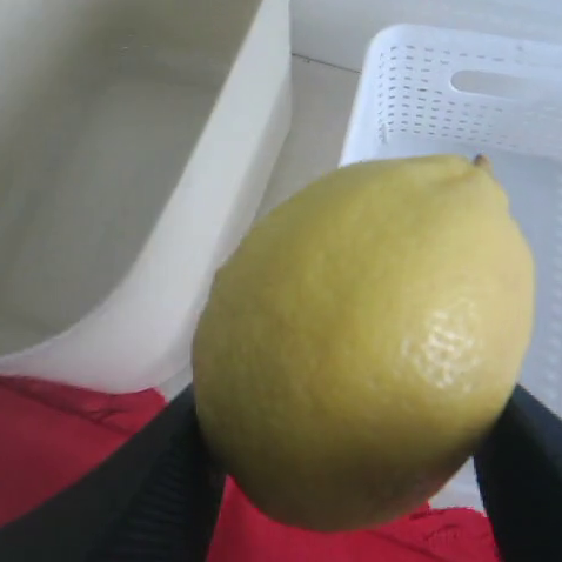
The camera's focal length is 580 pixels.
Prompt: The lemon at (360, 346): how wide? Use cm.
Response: 6.5 cm, roughly.

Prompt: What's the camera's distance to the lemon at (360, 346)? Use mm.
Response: 83 mm from the camera.

